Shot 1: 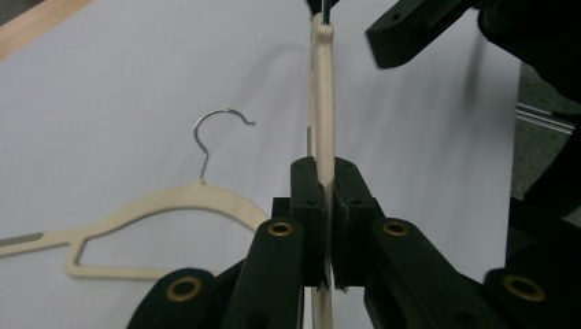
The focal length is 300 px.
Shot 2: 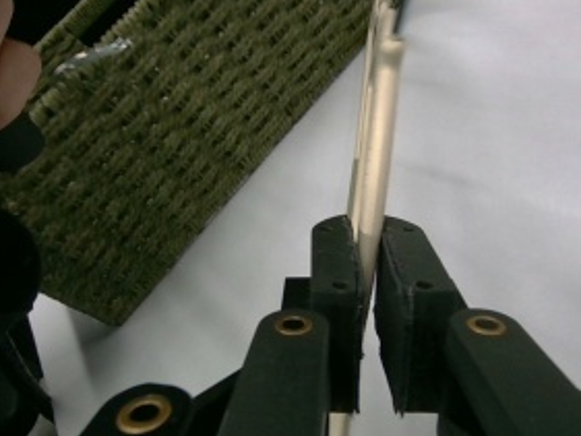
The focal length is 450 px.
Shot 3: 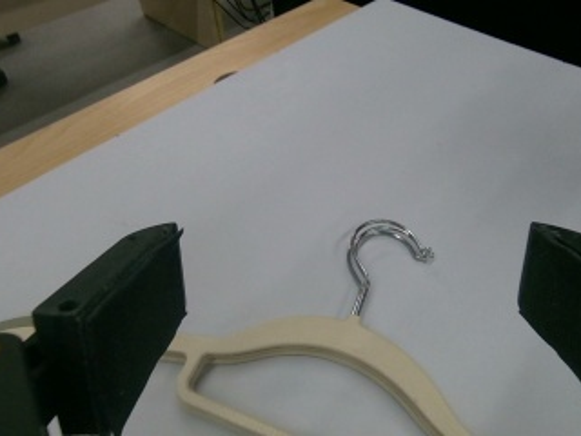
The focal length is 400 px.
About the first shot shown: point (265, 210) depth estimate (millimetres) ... 224
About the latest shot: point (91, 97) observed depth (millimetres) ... 1499
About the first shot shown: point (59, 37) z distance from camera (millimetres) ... 332
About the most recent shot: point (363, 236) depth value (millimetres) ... 279
